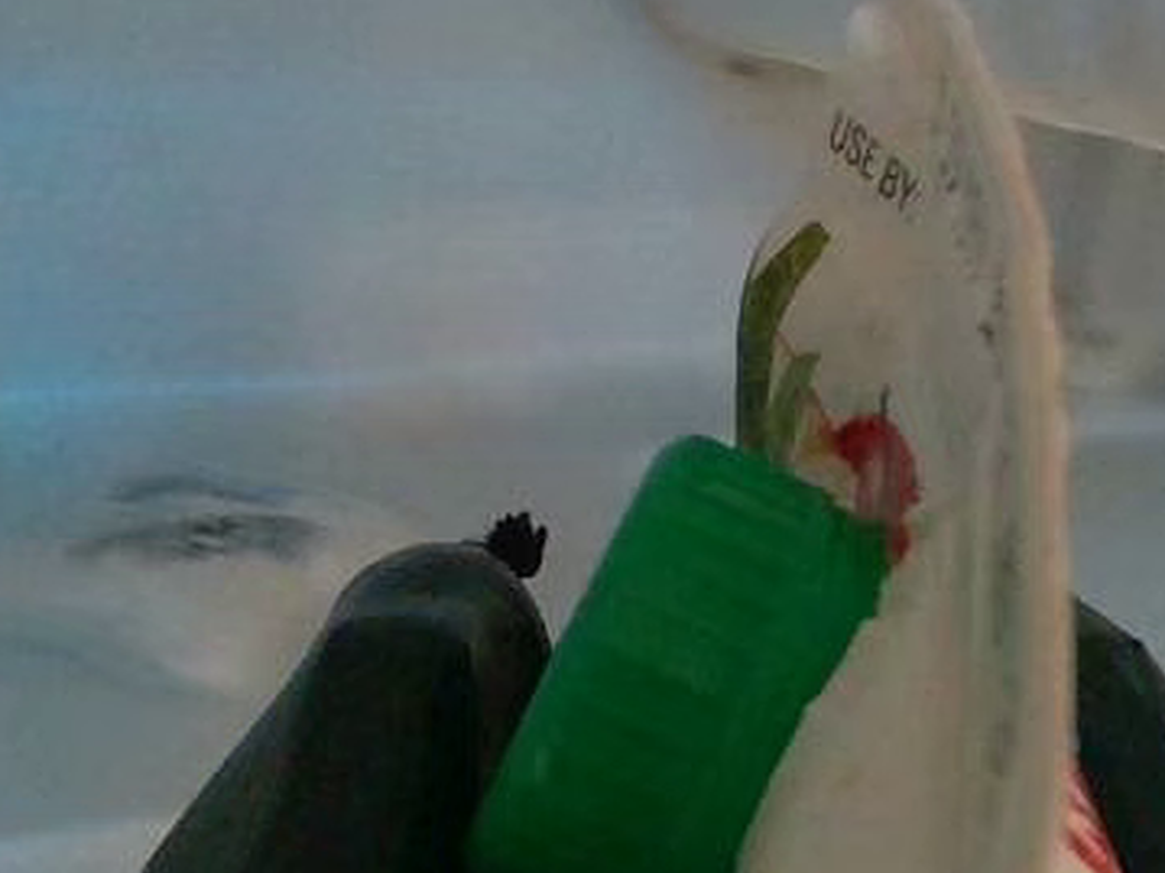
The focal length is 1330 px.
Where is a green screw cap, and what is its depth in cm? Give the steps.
Pixel: (670, 709)
Edge pixels: (554, 654), (778, 765)
Apparent size = √((778 - 554)² + (765 - 654)²) = 250 px
Actual size ≈ 1.3 cm
Depth = focal length · actual size / apparent size = 1330 · 1.3 / 250 = 6.9 cm
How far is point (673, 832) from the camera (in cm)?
6.6
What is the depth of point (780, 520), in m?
0.072
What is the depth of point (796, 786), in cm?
6.5
